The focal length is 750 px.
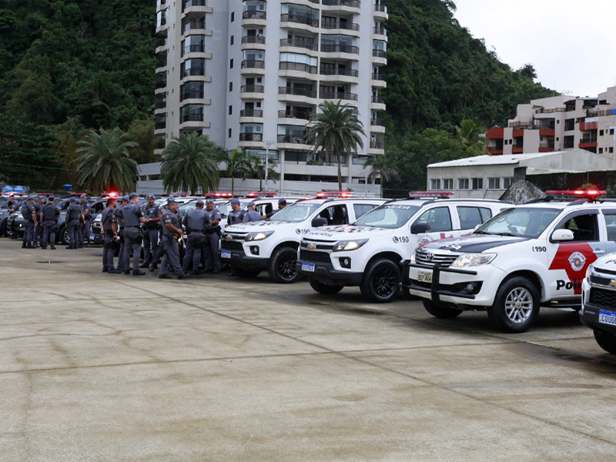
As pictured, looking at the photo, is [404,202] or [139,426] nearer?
[139,426]

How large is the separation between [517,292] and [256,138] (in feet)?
219

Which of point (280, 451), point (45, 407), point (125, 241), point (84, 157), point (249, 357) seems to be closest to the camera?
point (280, 451)

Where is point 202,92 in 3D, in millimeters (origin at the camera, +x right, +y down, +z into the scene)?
(-11063, -14546, 78797)

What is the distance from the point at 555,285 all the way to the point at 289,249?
6.85 metres

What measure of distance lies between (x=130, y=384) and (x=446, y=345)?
13.9ft

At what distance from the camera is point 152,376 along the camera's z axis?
7.30m

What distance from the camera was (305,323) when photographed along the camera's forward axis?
35.7ft

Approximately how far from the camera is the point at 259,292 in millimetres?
14778

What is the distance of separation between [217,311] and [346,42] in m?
70.9

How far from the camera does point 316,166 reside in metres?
77.3

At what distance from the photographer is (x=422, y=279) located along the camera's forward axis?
1113cm

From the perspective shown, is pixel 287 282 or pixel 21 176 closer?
pixel 287 282

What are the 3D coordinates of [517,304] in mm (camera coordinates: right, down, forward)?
(2956, 1040, 10650)

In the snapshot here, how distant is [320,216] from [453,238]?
5438 millimetres

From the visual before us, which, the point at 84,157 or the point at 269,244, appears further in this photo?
the point at 84,157

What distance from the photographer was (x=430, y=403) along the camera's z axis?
21.4 feet

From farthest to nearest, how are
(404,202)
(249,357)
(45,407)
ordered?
1. (404,202)
2. (249,357)
3. (45,407)

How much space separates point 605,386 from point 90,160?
67906mm

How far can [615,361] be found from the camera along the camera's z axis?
889cm

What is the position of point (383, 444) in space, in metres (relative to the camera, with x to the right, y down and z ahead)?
(0.54, 1.53, 5.37)

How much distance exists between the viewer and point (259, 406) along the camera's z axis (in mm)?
6308

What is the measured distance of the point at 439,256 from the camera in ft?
35.7
